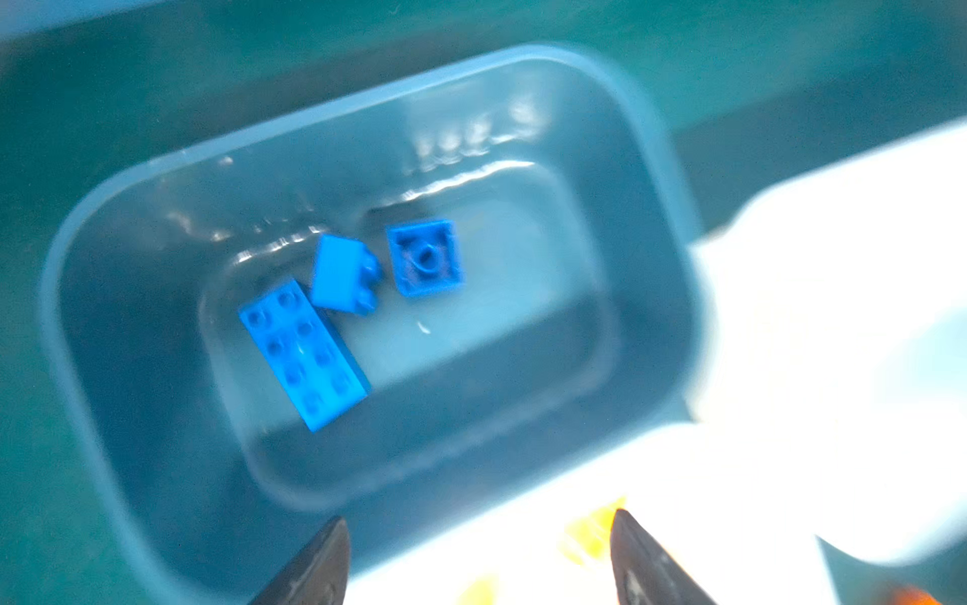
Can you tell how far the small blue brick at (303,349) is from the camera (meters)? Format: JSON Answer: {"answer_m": 0.17}
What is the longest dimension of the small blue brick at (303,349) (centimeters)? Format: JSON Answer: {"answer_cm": 7}
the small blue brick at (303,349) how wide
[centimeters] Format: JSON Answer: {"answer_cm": 3}
